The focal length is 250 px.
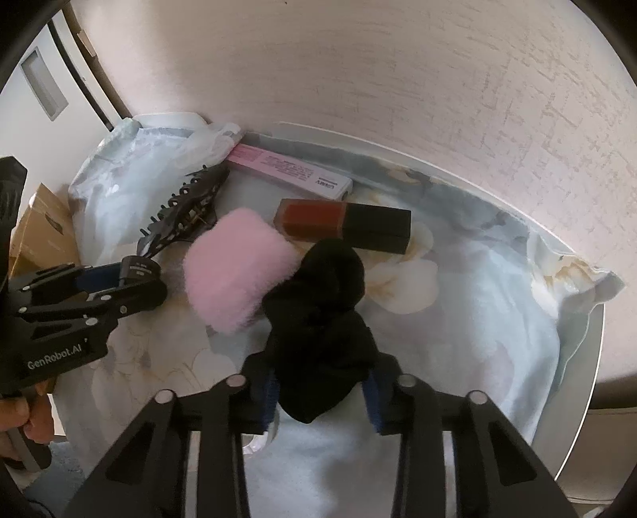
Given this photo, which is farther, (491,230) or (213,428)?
(491,230)

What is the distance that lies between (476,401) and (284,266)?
0.093 meters

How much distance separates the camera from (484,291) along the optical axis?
0.121 metres

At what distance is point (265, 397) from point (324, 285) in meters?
0.049

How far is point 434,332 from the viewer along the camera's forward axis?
4.66 inches

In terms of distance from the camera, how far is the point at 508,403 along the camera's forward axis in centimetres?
9.1

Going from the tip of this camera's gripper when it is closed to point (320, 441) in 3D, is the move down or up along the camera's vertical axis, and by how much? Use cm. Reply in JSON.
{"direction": "down", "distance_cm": 5.2}

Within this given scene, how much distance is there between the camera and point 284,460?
0.100 metres

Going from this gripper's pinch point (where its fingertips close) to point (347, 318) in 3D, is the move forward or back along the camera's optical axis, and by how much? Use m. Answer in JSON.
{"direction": "back", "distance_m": 0.032}

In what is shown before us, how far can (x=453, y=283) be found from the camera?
127 millimetres

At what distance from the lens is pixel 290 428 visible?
0.355 feet

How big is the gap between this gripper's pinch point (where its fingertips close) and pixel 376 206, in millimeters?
83

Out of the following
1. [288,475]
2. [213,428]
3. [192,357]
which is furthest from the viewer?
[192,357]

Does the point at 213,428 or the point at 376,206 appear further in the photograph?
the point at 376,206

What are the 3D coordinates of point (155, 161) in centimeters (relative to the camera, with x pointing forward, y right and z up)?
(25.1, -22.0, 14.6)

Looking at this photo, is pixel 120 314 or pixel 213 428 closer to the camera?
pixel 213 428

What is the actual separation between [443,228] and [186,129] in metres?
0.305

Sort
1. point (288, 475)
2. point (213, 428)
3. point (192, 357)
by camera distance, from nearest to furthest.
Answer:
point (213, 428), point (288, 475), point (192, 357)

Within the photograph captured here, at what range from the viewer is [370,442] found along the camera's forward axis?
9.9cm

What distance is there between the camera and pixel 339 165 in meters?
0.165

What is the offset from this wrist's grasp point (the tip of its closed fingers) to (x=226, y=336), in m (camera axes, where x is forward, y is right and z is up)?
(0.007, -0.056, -0.003)

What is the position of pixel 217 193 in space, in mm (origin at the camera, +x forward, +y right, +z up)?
(190, -87, 66)

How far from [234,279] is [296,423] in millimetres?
80

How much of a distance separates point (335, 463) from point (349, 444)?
0.046 feet

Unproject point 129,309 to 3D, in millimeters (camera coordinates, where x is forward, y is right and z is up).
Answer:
(123, -124, -26)

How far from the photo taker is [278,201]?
0.173 m

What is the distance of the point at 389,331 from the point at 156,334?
0.513 ft
